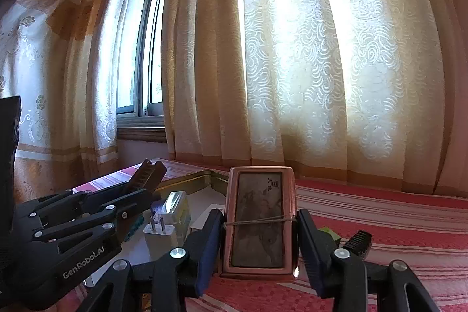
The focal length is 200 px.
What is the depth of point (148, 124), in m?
0.802
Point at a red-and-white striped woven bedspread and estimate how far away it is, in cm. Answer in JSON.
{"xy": [406, 225], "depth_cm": 27.8}
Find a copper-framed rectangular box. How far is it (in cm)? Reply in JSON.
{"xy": [287, 270], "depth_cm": 9.1}
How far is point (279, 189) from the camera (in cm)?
12.1
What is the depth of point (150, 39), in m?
0.781
